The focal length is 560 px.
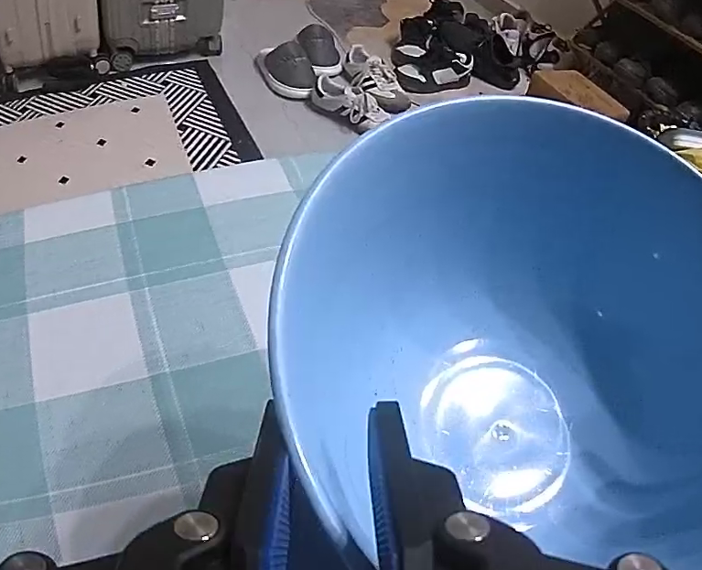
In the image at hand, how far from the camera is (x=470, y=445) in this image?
183mm

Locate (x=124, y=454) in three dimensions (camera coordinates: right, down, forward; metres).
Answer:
(-0.131, 0.099, 0.298)

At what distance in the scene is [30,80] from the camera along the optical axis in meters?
1.301

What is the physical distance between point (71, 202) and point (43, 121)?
101.4 cm

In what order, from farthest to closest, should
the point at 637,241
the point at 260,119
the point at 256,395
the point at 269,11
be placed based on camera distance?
the point at 269,11, the point at 260,119, the point at 256,395, the point at 637,241

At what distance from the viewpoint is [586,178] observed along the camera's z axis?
7.06 inches

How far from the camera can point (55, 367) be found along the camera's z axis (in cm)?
32.5

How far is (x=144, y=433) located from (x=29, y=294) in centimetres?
14.4

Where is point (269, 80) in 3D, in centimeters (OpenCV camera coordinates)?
(-21.7, -54.6, 142.6)

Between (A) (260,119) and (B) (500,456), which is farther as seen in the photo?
(A) (260,119)

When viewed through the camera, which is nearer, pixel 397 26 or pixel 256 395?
pixel 256 395

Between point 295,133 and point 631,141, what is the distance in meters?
1.195

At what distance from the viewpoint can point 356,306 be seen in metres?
0.159

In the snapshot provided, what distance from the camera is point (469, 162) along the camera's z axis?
17.4 cm

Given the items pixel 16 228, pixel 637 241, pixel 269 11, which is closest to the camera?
pixel 637 241

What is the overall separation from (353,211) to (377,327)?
0.126ft

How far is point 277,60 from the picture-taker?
1.419 meters

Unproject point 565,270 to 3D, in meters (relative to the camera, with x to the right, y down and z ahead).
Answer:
(0.078, -0.005, 0.193)

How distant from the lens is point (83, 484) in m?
0.280

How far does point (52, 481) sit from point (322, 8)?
1968mm

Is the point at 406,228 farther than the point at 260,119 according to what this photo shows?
No

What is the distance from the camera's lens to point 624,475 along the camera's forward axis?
0.167m

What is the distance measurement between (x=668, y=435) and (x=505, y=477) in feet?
0.192
